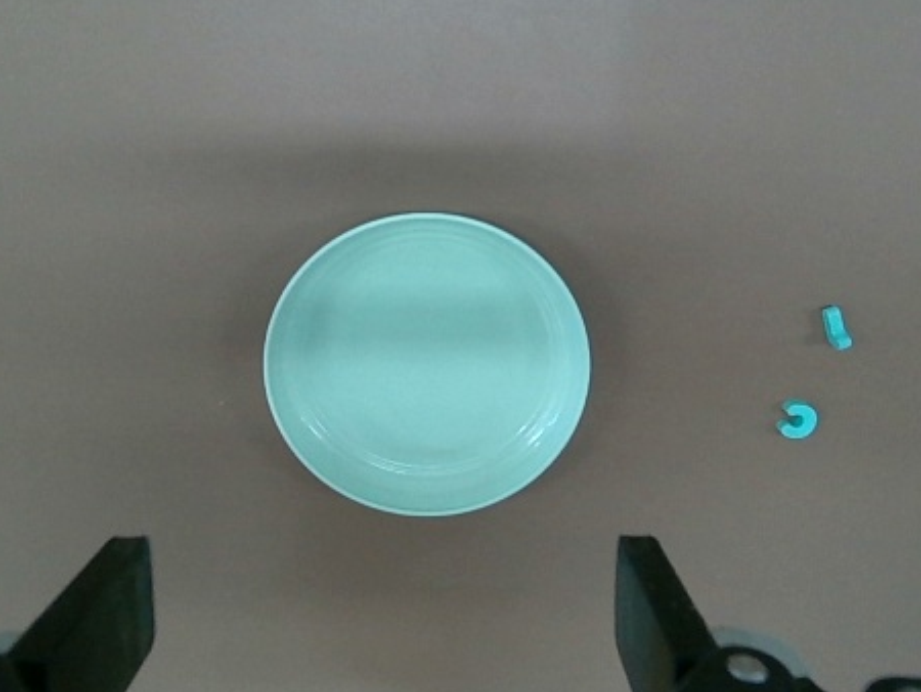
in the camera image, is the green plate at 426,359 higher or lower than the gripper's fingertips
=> higher
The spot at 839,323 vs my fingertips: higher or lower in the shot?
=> higher
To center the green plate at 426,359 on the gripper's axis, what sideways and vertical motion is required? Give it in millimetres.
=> right: 4 mm; down: 32 mm
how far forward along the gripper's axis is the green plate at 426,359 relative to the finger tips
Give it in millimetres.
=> 332 mm
